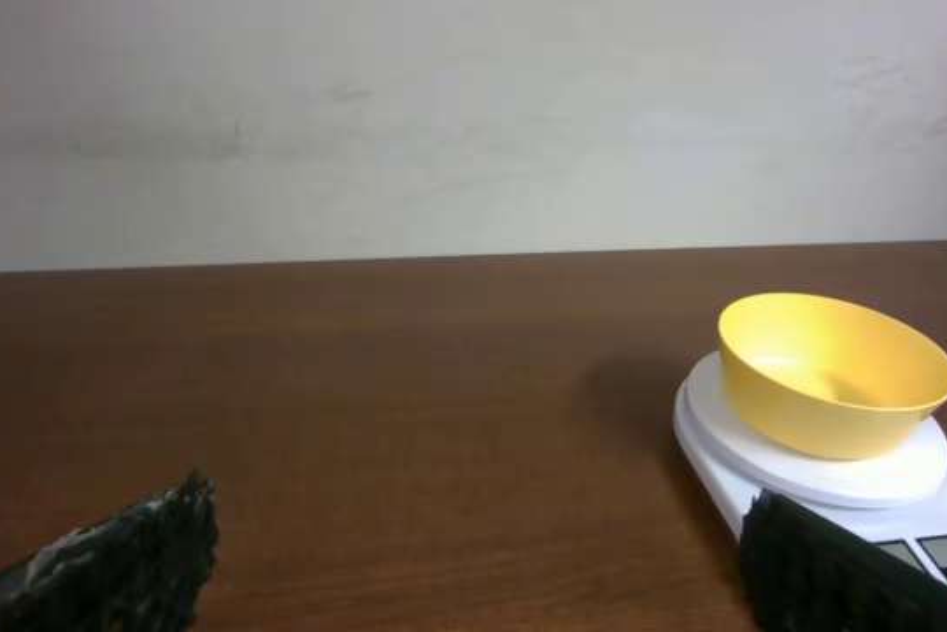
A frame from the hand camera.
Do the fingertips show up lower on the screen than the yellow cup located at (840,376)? yes
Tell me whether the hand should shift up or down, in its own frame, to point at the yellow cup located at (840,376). down
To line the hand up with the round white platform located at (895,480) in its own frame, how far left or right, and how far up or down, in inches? 8.4 inches right; 5.3 inches down
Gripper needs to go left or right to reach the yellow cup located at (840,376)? right
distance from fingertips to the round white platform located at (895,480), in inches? ~11.7 inches
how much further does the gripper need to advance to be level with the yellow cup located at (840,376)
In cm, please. ~23.6 centimeters
